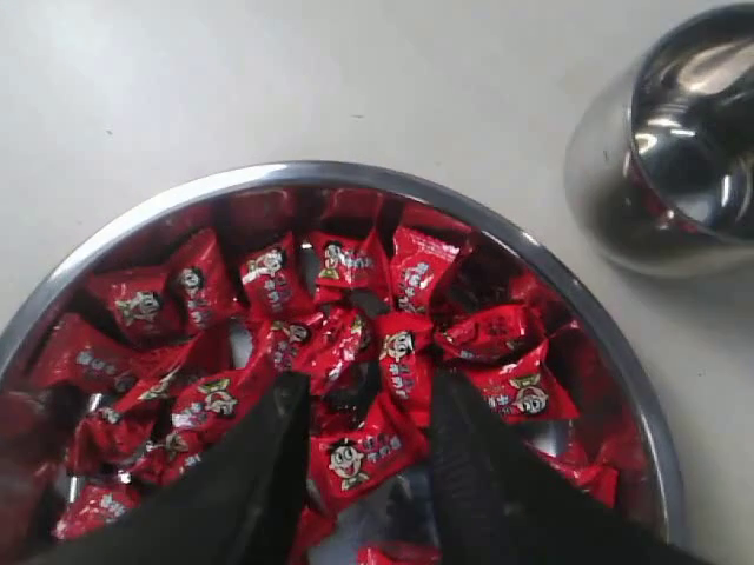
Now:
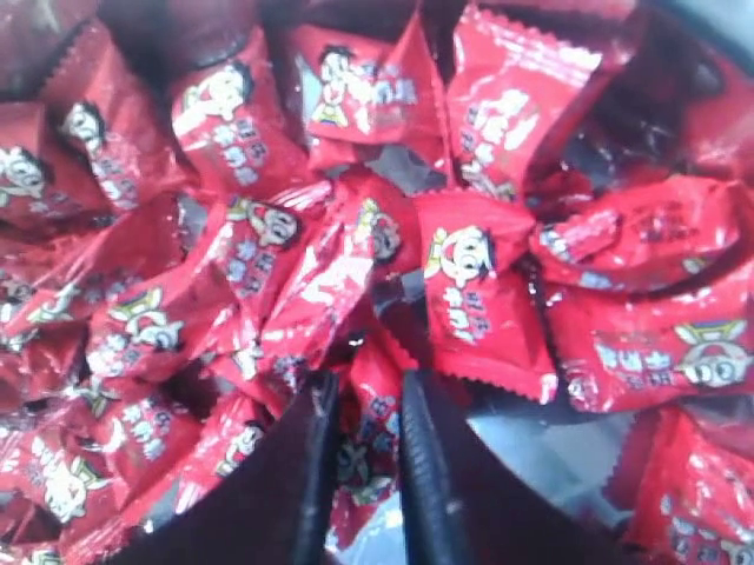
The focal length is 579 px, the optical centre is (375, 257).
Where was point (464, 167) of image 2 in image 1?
[400, 300]
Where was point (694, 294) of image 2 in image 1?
[515, 363]
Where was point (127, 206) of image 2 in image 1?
[202, 327]
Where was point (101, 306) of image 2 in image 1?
[188, 387]
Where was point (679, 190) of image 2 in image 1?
[502, 310]
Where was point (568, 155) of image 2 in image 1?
[450, 295]
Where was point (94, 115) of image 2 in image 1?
[198, 274]
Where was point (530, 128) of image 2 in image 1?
[430, 280]
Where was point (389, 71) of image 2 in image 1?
[361, 253]
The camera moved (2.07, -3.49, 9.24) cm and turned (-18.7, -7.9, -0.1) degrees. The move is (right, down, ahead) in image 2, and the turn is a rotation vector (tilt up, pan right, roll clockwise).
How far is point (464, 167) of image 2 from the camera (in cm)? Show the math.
Match in image 1: (400, 300)
Lens distortion: small
Without the rotation = (400, 300) rotated by (18.7, 7.9, 0.1) degrees = (484, 107)
Parallax in y = 107 - 167 = -60 px
Pixels from centre = 107 - 257 = -150 px
Depth = (focal length * move down - pixels from centre * move ahead) / parallax = (579 * (-3.49) - (-150) * 9.24) / (-60) = (-2020.71 - (-1386)) / (-60) = -634.71 / (-60) = 10.6 cm
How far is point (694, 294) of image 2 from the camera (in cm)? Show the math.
Match in image 1: (515, 363)
Lens distortion: small
Without the rotation = (515, 363) rotated by (18.7, 7.9, 0.1) degrees = (602, 173)
Parallax in y = 173 - 294 = -121 px
Pixels from centre = 173 - 257 = -84 px
Depth = (focal length * move down - pixels from centre * move ahead) / parallax = (579 * (-3.49) - (-84) * 9.24) / (-121) = (-2020.71 - (-776.16)) / (-121) = -1244.55 / (-121) = 10.3 cm
